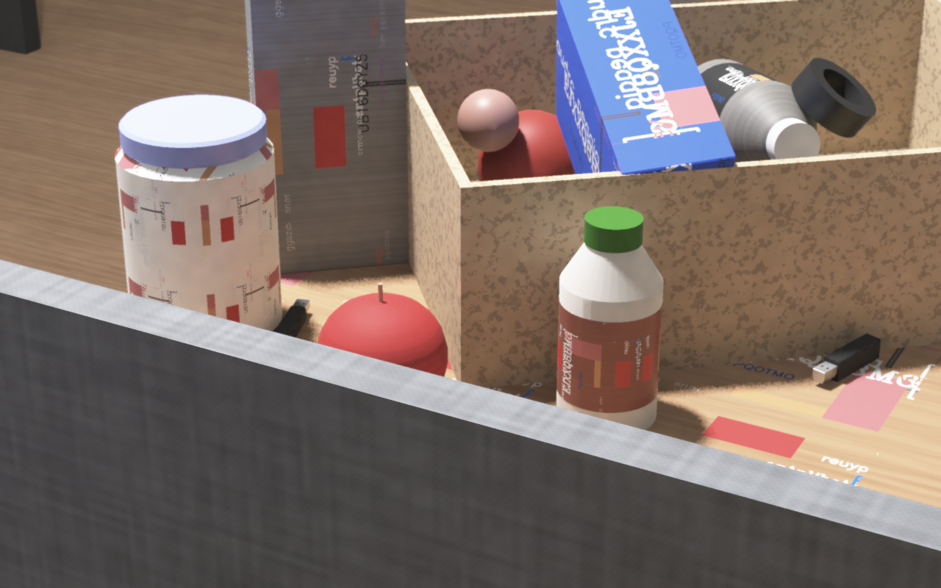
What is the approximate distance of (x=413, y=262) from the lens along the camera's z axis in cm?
109.0

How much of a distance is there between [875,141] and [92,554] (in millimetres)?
818

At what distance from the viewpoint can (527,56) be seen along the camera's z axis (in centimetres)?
119.5

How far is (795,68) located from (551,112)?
0.18m

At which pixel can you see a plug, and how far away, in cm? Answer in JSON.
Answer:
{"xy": [294, 318], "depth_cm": 101.2}

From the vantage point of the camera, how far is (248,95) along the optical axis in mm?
3742

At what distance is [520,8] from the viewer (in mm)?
4336

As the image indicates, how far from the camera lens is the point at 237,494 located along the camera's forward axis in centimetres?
56.4

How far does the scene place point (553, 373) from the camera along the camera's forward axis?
964mm

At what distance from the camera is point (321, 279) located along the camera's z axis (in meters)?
1.08

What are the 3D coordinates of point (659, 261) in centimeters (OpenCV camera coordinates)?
(10.3, -1.8, 94.7)

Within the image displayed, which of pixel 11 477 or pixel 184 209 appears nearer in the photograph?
pixel 11 477

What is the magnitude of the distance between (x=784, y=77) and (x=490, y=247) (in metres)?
0.40

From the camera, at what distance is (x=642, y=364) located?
2.943ft

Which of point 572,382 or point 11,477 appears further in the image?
point 572,382

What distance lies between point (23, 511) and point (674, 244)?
434mm

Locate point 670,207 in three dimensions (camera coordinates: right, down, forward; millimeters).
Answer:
(108, -46, 934)
